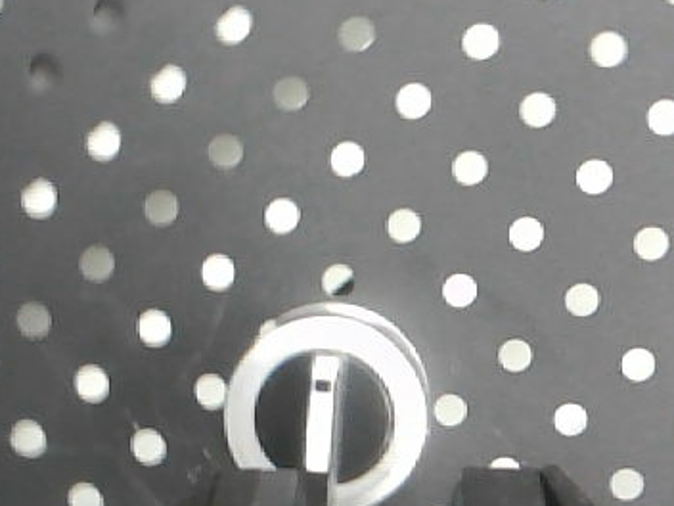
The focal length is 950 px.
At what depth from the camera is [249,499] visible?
10.1cm

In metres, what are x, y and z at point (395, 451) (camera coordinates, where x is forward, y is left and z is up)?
(0.159, -0.010, -0.034)

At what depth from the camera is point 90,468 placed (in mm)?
181

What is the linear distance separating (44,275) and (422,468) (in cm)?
7.9

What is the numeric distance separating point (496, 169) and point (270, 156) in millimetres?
42

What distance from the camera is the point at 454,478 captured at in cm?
17.8

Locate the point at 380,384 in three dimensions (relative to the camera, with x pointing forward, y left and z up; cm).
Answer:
(15.9, -0.7, -2.2)

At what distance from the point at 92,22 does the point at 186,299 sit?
0.173 feet

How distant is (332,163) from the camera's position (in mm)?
178

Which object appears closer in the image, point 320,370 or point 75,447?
point 320,370

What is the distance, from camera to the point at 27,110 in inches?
6.96

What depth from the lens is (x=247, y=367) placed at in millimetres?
162

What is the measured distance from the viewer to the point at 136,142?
0.178 meters

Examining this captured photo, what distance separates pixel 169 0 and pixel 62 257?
0.167ft

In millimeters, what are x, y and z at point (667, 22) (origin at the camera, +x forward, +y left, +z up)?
(166, -58, 40)

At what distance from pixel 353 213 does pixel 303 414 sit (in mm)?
41

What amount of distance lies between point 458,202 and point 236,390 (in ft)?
0.175

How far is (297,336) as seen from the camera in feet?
0.519

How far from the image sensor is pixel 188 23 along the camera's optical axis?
6.89 inches

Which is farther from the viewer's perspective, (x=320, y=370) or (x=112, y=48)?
(x=112, y=48)
